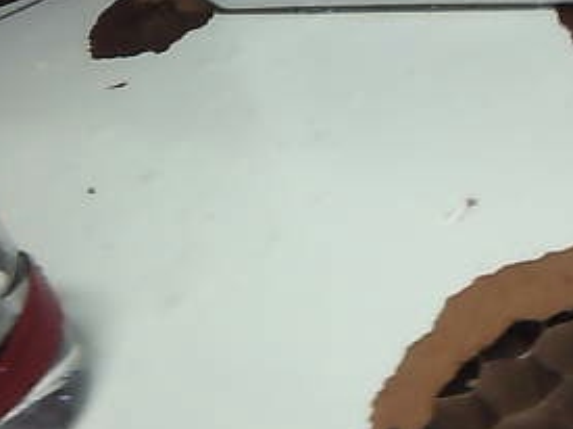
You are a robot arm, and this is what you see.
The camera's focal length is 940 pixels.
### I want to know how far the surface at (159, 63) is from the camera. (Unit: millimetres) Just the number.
522

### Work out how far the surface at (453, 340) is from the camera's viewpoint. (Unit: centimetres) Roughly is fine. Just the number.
29

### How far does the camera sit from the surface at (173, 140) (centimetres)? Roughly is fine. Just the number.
45

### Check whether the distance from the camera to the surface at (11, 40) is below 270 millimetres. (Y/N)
N

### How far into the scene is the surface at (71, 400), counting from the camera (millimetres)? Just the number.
322

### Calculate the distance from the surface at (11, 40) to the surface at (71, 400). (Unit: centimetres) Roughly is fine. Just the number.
36

